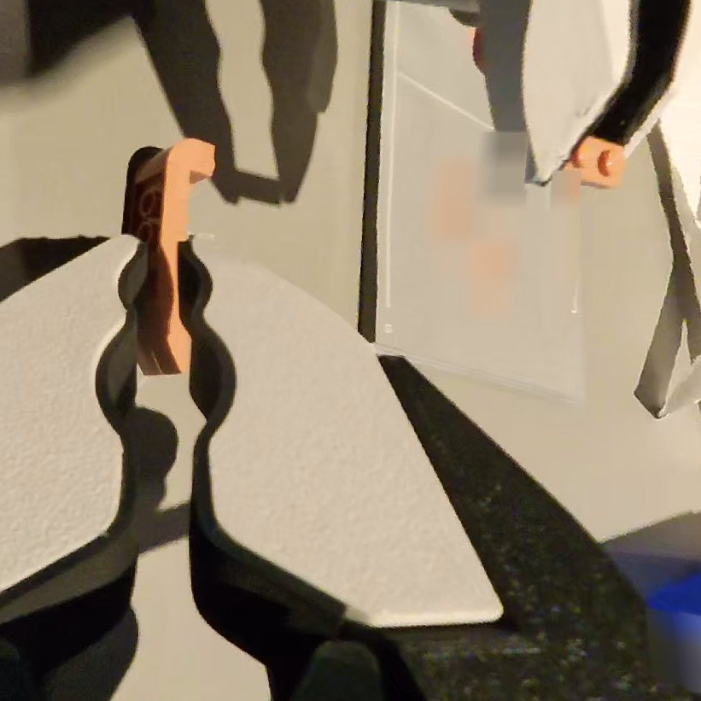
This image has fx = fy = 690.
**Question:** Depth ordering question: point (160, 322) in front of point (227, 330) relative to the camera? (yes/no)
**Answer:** No

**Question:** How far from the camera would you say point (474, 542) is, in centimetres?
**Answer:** 7.9 cm

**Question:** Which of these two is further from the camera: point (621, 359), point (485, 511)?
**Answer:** Point (621, 359)

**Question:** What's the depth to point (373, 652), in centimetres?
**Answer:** 6.7 cm

